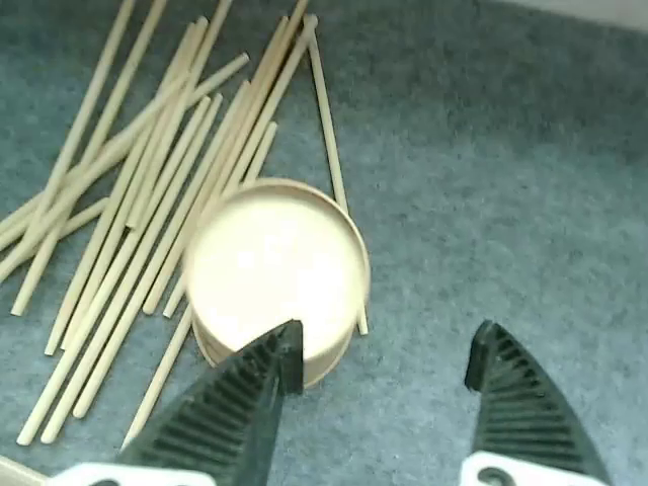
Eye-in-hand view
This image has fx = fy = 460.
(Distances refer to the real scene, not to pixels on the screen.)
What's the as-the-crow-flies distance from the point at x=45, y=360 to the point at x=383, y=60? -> Between the point at x=45, y=360 and the point at x=383, y=60, the distance is 10.5 in.
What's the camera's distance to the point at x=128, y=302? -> The photo places the point at x=128, y=302 at a depth of 9.7 in.
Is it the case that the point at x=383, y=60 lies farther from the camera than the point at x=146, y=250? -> Yep
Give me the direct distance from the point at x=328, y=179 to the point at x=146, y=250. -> The distance separating the point at x=328, y=179 and the point at x=146, y=250 is roughly 4.4 in.
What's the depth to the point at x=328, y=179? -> From where the picture was taken, the point at x=328, y=179 is about 11.0 in away.
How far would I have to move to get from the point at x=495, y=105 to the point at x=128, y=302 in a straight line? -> From the point at x=495, y=105 to the point at x=128, y=302 it is 10.2 in.
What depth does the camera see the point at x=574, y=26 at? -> In camera coordinates, the point at x=574, y=26 has a depth of 13.0 in.
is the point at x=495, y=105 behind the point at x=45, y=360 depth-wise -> Yep
